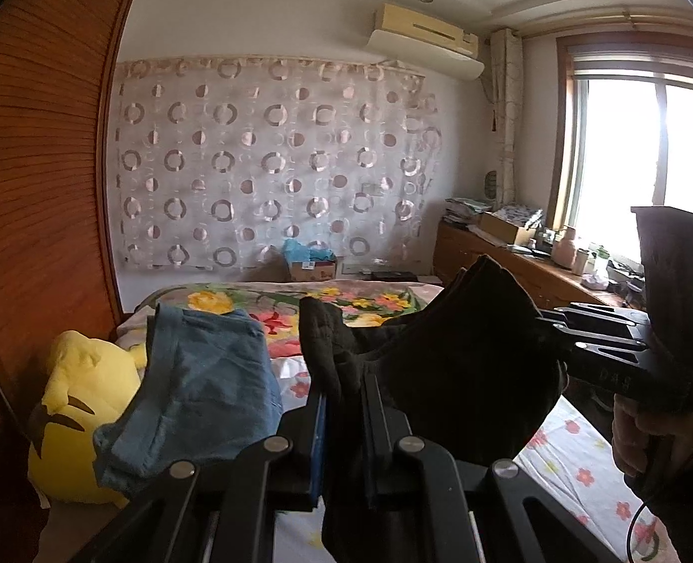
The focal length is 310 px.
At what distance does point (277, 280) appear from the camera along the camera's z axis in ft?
6.907

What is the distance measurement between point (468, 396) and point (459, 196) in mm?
2367

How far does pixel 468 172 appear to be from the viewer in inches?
87.06

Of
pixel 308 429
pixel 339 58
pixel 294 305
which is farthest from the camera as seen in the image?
pixel 339 58

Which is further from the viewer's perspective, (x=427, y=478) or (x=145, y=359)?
(x=145, y=359)

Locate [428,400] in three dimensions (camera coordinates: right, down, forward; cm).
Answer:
(4.6, 6.6, 15.8)

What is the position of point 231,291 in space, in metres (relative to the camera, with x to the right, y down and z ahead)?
(-0.515, 0.041, 1.315)

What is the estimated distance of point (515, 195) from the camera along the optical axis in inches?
77.63

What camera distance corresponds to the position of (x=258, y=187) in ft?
6.096

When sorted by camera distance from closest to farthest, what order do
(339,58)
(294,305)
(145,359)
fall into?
(145,359) < (294,305) < (339,58)

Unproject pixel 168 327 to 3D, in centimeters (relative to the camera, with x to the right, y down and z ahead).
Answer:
(-18.8, 4.6, 28.4)

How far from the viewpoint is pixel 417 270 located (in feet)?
7.724

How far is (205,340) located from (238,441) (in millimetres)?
131

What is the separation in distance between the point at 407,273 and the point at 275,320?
135.9 cm

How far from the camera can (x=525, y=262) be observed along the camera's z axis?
1520 mm

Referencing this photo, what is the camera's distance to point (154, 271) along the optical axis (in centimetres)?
182.2

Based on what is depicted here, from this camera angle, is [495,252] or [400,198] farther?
[400,198]

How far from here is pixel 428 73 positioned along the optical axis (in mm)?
1815

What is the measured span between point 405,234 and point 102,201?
1.912 m

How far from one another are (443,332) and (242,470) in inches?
6.05

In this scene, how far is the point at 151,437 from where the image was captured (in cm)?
18.8

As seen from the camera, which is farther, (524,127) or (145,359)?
(524,127)

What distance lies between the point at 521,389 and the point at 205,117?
2040mm
